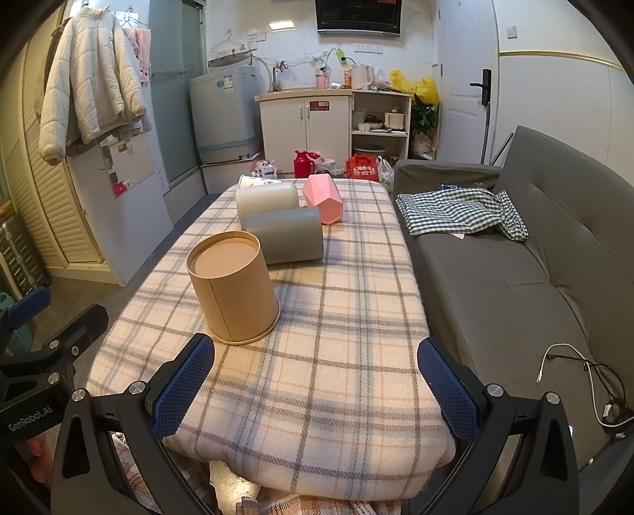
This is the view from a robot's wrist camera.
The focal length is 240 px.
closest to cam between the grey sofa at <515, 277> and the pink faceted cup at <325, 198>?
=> pink faceted cup
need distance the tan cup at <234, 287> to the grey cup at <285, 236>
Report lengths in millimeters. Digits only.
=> 119
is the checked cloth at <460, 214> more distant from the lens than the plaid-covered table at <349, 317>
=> Yes.
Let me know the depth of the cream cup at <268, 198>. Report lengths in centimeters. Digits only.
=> 38.8
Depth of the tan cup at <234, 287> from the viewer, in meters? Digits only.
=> 0.201
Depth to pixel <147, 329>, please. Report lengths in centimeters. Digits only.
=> 24.7
